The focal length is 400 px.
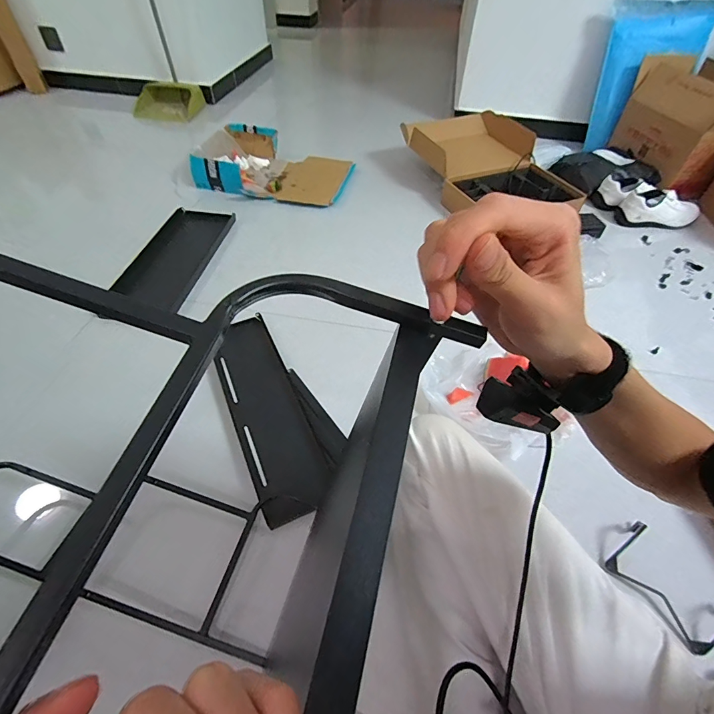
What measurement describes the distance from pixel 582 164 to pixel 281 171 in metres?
1.092

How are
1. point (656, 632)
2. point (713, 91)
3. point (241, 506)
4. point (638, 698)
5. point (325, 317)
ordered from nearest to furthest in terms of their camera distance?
point (638, 698) < point (656, 632) < point (241, 506) < point (325, 317) < point (713, 91)

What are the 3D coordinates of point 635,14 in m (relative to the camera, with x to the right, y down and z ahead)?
(0.974, -1.198, 1.381)

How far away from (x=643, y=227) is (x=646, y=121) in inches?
19.22

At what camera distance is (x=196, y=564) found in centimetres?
63.3

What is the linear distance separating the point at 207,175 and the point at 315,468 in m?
1.131

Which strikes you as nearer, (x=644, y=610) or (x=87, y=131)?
(x=644, y=610)

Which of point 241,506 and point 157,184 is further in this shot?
point 157,184

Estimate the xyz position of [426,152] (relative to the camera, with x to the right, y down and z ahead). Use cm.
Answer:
(23.5, -69.7, 134.5)

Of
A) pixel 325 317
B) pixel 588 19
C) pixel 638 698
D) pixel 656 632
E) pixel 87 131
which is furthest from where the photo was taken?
pixel 87 131

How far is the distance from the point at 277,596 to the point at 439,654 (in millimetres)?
238

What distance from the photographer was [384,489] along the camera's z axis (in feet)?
0.583

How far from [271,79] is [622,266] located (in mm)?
2237

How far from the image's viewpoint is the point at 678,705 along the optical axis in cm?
39.3

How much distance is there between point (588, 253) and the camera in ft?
3.712

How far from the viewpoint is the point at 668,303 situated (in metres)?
1.052

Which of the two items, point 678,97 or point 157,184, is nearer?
point 678,97

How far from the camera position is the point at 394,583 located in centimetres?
55.0

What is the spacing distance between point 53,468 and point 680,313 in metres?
1.783

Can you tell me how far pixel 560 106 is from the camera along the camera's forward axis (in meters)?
2.026

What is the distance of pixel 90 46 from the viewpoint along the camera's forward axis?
6.431 ft

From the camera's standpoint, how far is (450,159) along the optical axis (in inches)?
53.50

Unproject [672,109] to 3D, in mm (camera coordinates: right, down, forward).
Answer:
(1076, -844, 1349)
